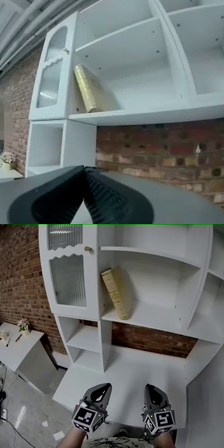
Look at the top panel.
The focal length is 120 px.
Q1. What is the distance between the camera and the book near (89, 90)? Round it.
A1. About 43 cm.

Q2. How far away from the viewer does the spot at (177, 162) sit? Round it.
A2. 53 cm.

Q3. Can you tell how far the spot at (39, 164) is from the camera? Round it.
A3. The camera is 55 cm from the spot at (39, 164).

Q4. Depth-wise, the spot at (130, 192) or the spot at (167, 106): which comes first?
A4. The spot at (130, 192) is closer to the camera.

